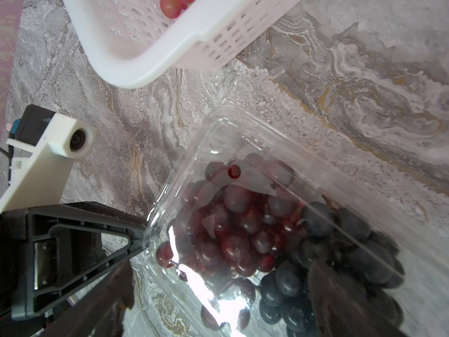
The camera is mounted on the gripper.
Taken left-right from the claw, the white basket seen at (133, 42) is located 2.3 inches left.
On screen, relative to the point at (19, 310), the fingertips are higher.
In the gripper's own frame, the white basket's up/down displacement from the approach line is 3.8 inches up.
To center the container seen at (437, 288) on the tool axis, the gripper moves 6.0 inches right and 1.8 inches down.
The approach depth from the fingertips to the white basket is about 3.4 inches.
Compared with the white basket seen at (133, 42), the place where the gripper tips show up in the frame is lower.
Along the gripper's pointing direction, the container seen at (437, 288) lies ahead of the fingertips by 0.9 inches.
